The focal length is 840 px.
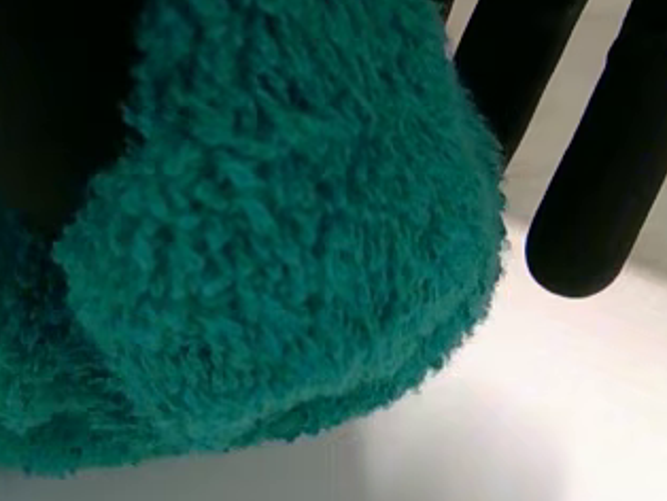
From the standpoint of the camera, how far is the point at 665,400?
328 millimetres

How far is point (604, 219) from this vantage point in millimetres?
135

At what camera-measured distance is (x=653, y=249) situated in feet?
1.78

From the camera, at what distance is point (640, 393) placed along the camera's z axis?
32.5cm

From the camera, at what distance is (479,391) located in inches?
10.94

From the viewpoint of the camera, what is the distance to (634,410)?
306 millimetres

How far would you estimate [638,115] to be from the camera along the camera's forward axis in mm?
130
